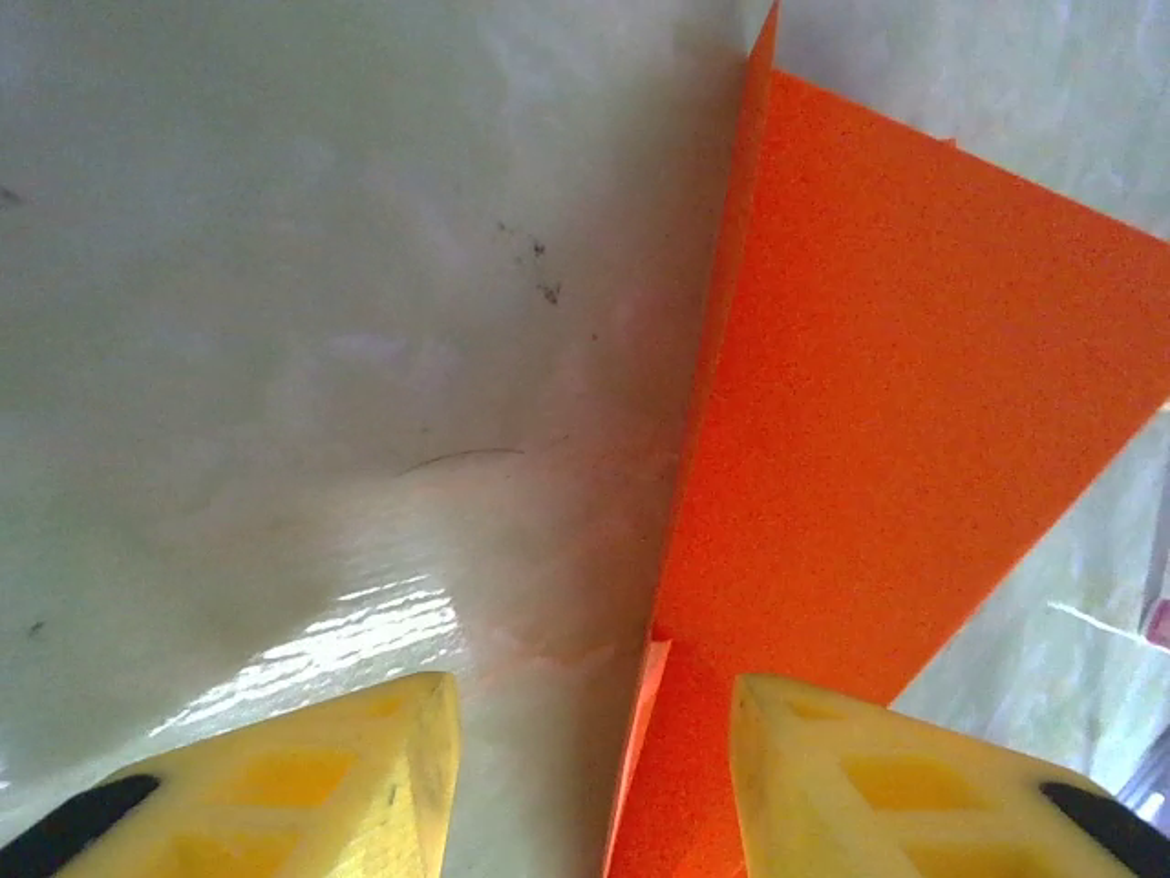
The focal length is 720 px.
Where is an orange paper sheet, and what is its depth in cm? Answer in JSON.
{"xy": [936, 348], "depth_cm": 10.4}
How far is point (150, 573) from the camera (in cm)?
8.8
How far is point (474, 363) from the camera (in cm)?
10.8
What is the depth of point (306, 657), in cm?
10.3
